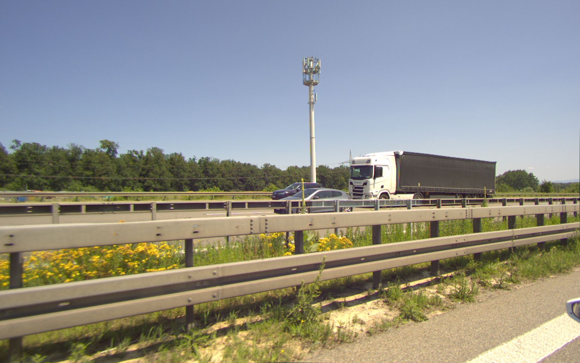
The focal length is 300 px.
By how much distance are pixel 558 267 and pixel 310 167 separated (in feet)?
239

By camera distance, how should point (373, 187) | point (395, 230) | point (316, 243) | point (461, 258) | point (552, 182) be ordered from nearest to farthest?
1. point (316, 243)
2. point (461, 258)
3. point (395, 230)
4. point (373, 187)
5. point (552, 182)

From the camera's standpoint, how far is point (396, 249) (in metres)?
3.93

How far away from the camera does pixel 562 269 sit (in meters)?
5.45

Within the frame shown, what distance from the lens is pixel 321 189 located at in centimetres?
1617

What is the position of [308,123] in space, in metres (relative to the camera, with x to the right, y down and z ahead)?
(4.39, -15.15, 78.32)

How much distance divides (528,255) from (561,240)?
3103 millimetres

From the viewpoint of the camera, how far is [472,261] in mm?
5362

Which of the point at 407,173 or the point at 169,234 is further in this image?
the point at 407,173

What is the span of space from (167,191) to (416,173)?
20.4 meters

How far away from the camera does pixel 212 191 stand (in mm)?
26669

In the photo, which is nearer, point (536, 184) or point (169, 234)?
point (169, 234)

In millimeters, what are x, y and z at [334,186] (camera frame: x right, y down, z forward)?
(2183, 154, 15348)

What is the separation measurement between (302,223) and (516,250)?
5727 millimetres

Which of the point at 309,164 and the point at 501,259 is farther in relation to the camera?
the point at 309,164

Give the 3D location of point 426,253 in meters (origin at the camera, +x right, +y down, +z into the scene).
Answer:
(1.93, 0.95, 4.27)

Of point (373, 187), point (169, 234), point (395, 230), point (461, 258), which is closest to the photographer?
point (169, 234)

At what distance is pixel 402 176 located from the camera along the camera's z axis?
73.9 feet

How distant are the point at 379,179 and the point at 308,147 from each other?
58032 millimetres

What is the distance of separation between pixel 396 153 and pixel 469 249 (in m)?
18.6

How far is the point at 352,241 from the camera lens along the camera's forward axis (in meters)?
6.14

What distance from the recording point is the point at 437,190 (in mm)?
25751

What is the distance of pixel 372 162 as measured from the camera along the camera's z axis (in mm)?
22553
